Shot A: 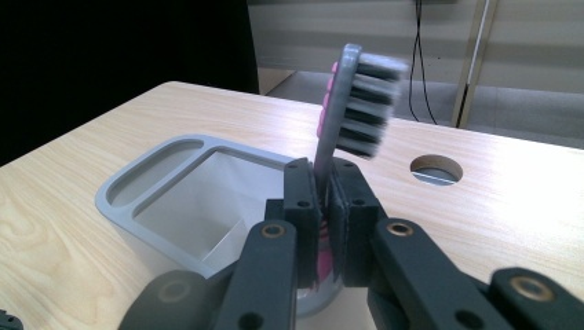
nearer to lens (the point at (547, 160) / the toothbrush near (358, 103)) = the toothbrush near (358, 103)
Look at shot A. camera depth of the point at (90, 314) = 24 centimeters
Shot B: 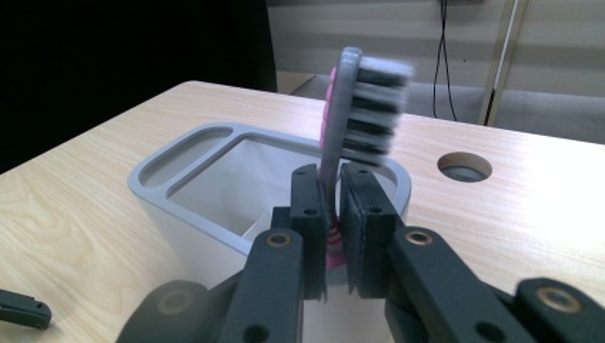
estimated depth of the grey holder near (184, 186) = 17 centimeters
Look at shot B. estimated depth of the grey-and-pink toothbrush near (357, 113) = 9 centimeters
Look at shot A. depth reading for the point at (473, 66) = 120 centimeters
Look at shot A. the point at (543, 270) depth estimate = 21 centimeters
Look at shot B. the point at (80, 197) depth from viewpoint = 37 centimeters
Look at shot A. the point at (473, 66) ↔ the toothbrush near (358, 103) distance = 138 centimeters
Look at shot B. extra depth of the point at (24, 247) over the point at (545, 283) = 26 centimeters
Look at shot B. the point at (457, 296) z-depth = 5 centimeters
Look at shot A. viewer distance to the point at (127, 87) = 127 centimeters
